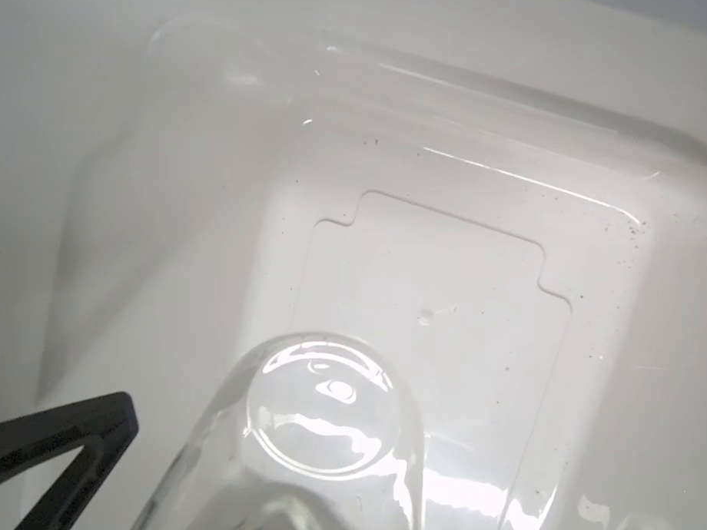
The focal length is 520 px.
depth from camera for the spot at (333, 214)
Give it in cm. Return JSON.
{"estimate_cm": 27.2}
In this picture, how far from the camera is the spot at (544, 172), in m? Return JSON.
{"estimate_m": 0.240}
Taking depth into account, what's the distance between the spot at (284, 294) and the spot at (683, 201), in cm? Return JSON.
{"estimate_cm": 20.2}
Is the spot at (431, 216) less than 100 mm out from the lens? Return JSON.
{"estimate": false}
